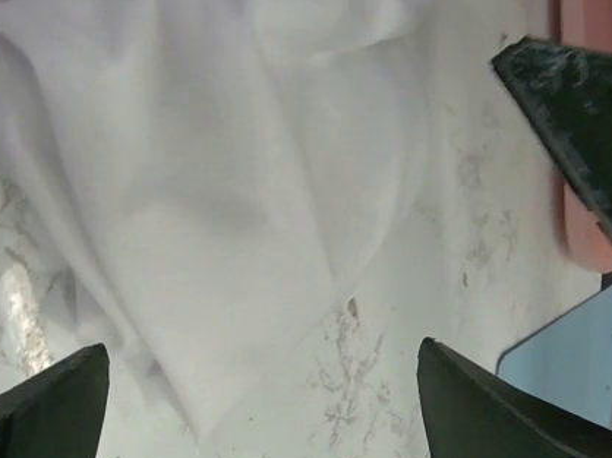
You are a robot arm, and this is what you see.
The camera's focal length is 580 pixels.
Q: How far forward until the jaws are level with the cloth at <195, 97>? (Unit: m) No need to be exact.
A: 0.10 metres
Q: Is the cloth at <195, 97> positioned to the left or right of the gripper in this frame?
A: left
